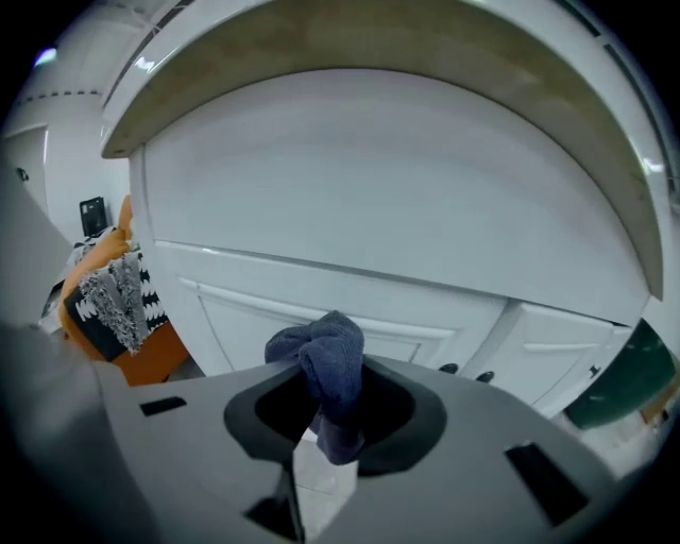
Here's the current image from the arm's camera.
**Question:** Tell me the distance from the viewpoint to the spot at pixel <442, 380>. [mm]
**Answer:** about 61 mm

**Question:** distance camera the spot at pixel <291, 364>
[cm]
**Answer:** about 8.1 cm

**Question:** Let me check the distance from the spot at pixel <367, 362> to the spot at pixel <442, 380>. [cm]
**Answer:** about 4.3 cm

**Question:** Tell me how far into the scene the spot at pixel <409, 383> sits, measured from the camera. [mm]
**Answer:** about 64 mm

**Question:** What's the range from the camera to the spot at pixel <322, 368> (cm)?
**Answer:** about 7.9 cm

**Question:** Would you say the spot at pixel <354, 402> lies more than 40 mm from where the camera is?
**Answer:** yes

